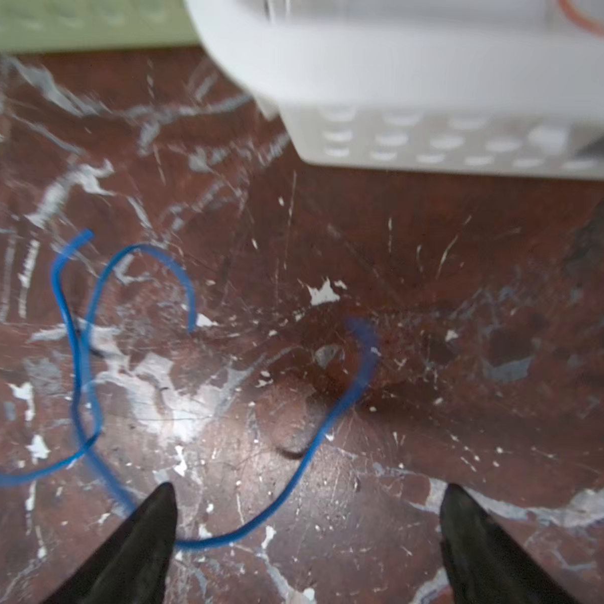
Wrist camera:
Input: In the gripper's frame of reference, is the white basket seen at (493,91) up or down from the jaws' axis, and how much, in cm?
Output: Up by 9.2 centimetres.
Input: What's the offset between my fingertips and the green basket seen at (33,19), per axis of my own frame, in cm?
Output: Left by 9.4 centimetres, then up by 11.7 centimetres, then forward by 8.0 centimetres.
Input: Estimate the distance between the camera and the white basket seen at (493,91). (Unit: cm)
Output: 4.8 centimetres.
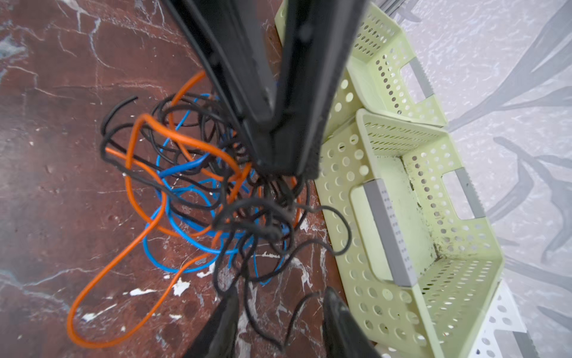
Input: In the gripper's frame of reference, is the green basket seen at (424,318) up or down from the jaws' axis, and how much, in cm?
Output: Down by 6.2 centimetres.
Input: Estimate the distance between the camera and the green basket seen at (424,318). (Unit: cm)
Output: 14.6 centimetres.
